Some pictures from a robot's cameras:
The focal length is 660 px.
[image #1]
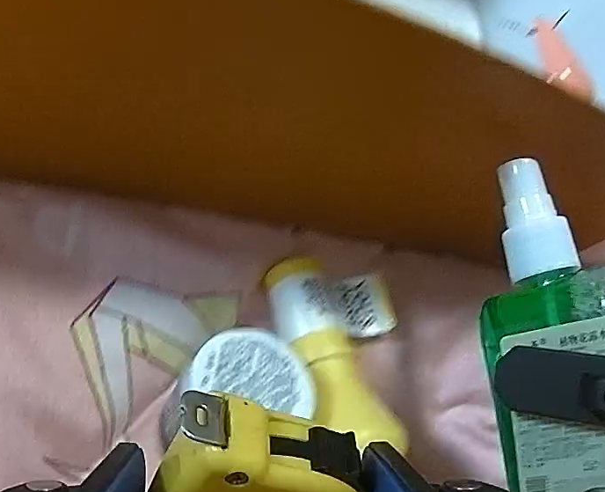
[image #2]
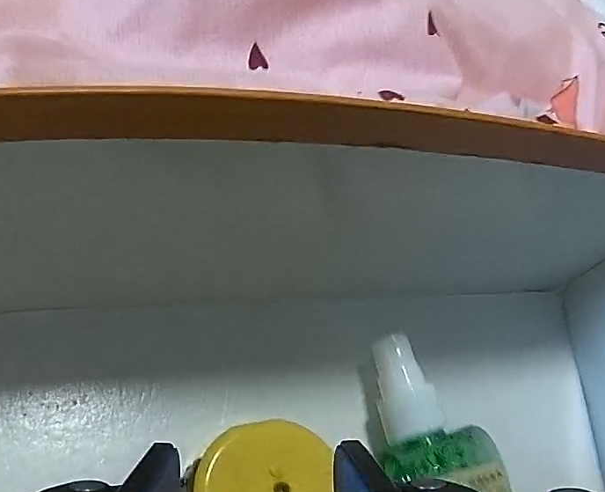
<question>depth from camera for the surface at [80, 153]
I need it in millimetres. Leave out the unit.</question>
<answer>134</answer>
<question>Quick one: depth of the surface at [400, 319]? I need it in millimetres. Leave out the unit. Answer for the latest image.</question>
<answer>251</answer>
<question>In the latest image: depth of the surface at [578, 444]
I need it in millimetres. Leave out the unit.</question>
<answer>257</answer>
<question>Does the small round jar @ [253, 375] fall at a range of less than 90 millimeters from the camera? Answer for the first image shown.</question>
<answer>No</answer>
